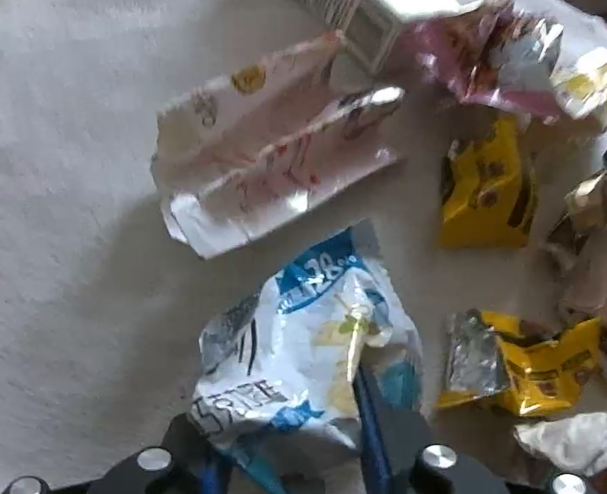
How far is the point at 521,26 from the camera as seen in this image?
190mm

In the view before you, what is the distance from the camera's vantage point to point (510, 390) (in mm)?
134

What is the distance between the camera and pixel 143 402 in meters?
0.13

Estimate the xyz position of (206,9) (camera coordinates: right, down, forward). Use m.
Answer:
(-0.049, -0.122, 0.197)

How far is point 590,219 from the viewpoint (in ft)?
0.52

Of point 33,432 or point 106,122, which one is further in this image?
point 106,122

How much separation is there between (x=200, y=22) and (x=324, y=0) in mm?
65

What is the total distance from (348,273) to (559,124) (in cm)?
14.8

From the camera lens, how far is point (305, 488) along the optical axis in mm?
95

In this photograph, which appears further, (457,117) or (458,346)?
(457,117)

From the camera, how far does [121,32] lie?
17.8 cm

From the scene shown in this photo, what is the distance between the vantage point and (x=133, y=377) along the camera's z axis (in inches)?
5.10

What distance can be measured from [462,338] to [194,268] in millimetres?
105

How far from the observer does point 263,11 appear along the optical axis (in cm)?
20.6

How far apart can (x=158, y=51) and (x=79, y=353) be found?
135mm

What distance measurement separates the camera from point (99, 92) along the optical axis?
16.4cm

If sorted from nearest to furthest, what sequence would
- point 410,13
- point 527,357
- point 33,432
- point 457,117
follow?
point 33,432 → point 527,357 → point 410,13 → point 457,117

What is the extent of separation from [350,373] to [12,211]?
0.432 ft

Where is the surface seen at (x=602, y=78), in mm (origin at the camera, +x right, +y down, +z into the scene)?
(172, -99, 196)

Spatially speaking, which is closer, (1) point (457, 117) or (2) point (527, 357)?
(2) point (527, 357)

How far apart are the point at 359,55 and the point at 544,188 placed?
12.4 centimetres

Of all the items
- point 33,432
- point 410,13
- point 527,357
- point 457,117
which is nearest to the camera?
point 33,432

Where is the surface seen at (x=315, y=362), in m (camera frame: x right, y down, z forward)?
(0.003, 0.028, 0.103)
